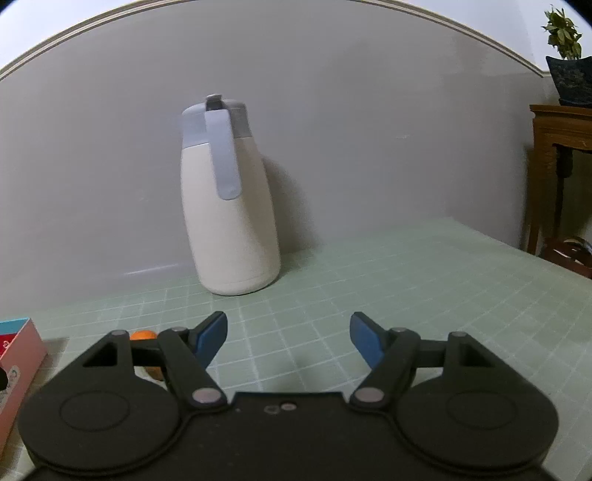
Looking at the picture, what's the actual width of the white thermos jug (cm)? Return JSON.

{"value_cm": 11.7}

